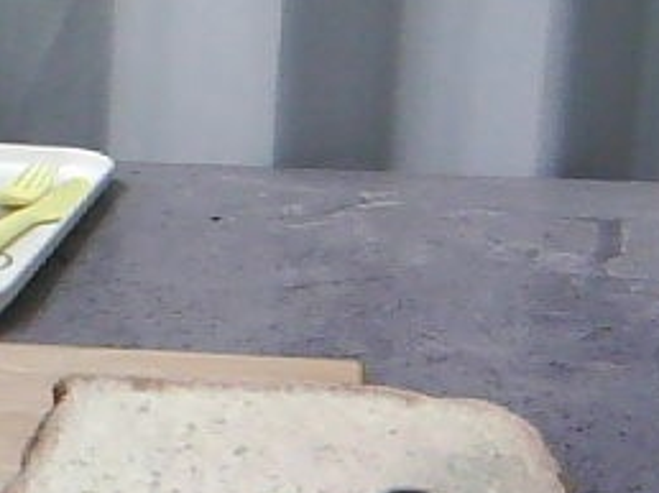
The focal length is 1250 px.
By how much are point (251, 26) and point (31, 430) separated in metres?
0.42

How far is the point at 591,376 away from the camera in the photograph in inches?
18.18

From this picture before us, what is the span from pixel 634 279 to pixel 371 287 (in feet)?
0.40

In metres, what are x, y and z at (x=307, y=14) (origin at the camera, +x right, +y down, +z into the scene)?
(-0.013, -0.138, 0.746)

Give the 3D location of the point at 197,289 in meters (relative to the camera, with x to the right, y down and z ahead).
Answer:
(-0.057, 0.019, 0.542)

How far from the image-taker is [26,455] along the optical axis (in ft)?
1.04

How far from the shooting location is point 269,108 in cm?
75.6

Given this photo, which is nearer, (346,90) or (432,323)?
(432,323)

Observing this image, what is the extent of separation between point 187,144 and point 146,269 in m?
0.23

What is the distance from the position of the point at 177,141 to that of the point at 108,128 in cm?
4.9

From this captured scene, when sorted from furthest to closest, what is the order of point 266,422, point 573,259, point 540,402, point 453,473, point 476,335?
point 573,259, point 476,335, point 540,402, point 266,422, point 453,473

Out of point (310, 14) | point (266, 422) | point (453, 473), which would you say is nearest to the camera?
point (453, 473)

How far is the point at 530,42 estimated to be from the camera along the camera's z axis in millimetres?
750

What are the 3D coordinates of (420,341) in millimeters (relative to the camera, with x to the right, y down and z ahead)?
(36, 37, 491)

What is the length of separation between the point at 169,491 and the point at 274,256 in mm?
291

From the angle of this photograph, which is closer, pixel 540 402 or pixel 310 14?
pixel 540 402

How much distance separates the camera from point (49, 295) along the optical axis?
0.53m

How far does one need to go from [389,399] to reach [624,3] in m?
0.47

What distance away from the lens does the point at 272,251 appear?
0.60 m

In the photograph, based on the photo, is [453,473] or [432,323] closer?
[453,473]

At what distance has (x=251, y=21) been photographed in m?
0.75

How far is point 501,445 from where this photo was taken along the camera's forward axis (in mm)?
332

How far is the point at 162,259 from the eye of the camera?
0.58 m
